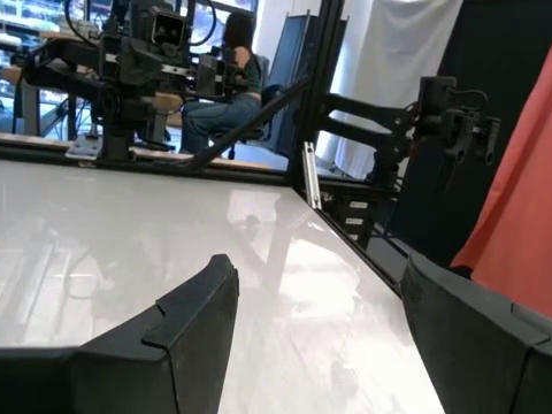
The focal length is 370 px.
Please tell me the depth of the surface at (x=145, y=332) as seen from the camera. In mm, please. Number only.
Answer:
63
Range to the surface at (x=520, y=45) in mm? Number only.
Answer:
1918
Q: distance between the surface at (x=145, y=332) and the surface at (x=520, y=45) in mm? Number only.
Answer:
2430
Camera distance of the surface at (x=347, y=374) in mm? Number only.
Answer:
280
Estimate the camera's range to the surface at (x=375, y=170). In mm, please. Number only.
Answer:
869
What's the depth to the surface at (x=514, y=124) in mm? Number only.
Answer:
1946
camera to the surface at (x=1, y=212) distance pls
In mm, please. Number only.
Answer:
381
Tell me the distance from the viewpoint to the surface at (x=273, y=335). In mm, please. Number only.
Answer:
301
